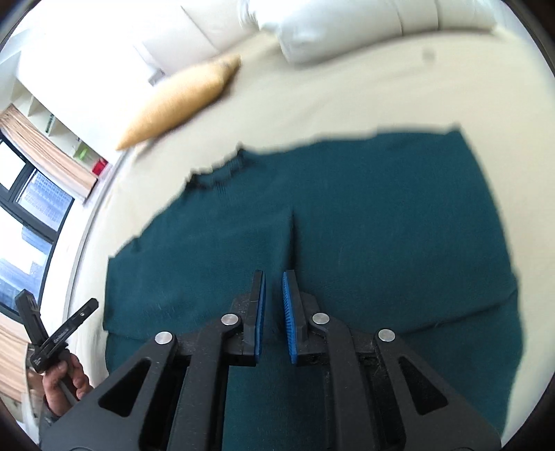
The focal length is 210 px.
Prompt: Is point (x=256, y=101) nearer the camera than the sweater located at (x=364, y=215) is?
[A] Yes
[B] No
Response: [B] No

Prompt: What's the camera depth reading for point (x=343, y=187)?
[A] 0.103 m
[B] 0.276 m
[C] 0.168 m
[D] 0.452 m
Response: [C] 0.168 m

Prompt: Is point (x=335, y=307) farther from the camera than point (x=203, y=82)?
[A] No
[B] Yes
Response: [A] No

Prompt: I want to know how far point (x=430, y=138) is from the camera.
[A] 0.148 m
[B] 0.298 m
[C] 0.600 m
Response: [A] 0.148 m

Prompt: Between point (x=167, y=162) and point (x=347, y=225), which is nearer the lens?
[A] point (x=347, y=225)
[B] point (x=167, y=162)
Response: [A] point (x=347, y=225)

